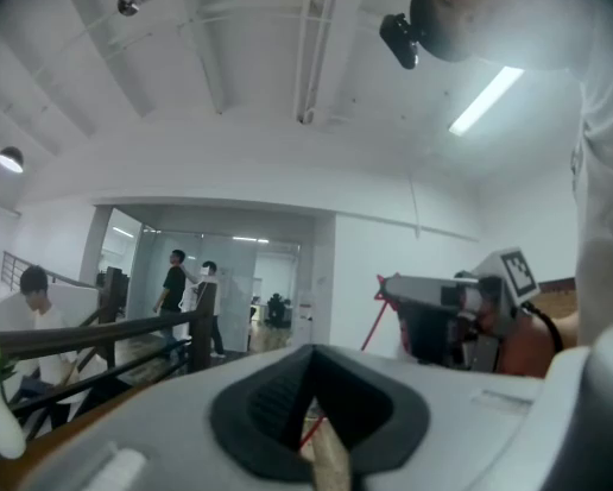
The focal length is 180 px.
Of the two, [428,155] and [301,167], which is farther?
[428,155]

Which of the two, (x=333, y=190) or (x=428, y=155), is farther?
(x=428, y=155)

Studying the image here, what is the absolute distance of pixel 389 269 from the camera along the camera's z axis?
1.91 m

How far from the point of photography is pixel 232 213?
3.95 metres

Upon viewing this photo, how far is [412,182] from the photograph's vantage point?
2225 mm

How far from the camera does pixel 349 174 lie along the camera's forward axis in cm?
211.3

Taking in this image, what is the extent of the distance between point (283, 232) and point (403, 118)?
3087 mm

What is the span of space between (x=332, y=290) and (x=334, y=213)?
2.797 ft

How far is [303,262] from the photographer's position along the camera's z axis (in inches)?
154.25

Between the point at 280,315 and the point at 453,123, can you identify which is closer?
the point at 453,123

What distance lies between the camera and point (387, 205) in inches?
80.95

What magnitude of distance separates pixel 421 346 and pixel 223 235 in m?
4.19

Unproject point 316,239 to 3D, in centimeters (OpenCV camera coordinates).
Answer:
(20.5, -12.2, 360.7)

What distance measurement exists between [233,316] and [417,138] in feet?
15.26

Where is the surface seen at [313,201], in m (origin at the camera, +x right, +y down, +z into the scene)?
(0.072, -0.484, 1.942)

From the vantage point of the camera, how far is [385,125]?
2.15 meters

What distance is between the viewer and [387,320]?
1.78 metres

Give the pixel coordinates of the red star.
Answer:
(379, 296)
